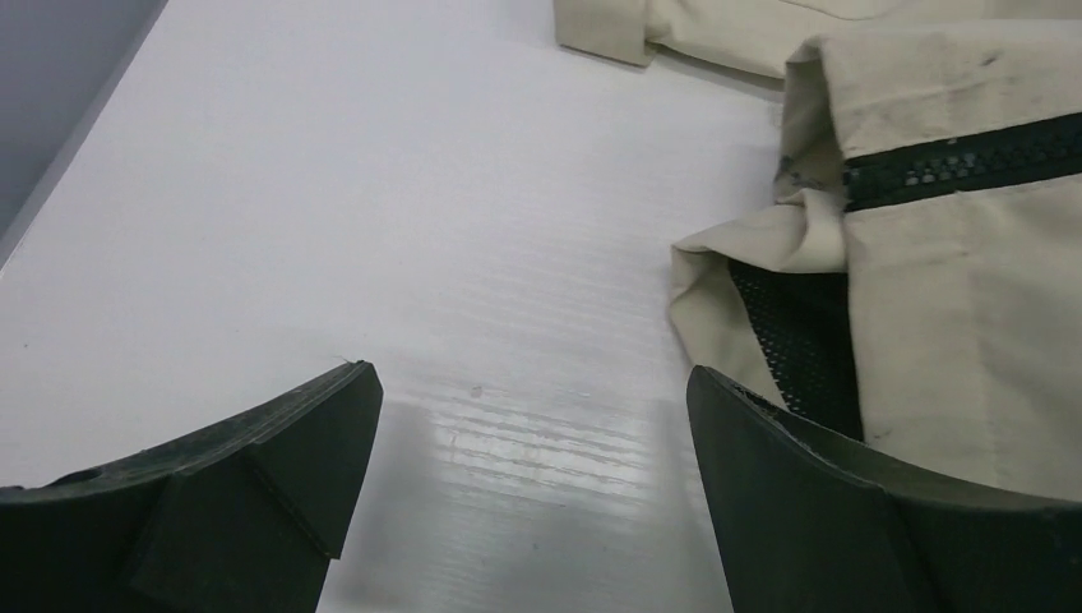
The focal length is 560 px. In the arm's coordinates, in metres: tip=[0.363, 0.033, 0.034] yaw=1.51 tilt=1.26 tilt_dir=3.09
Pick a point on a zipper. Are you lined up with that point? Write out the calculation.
Zipper: pixel (957, 160)
Spot straight below the gripper: (536, 397)
Offset right in the picture ≈ 0.101 m
Offset up in the picture ≈ 0.041 m
Picture right, in the arm's axes = (cos(yaw), sin(yaw)) = (cos(1.51), sin(1.51)) = (0.061, 0.998)
Picture up, in the arm's axes = (-sin(yaw), cos(yaw)) = (-0.998, 0.061)
Move = offset right · picture right + offset up · picture up = 0.101 · (0.061, 0.998) + 0.041 · (-0.998, 0.061) = (-0.035, 0.103) m
New position = tip + move = (0.363, 0.033) + (-0.035, 0.103) = (0.328, 0.136) m
Distance to move = √((-0.035)² + 0.103²) = 0.109 m
Lined up (within 0.02 m)? 0.109 ≥ 0.02, so no
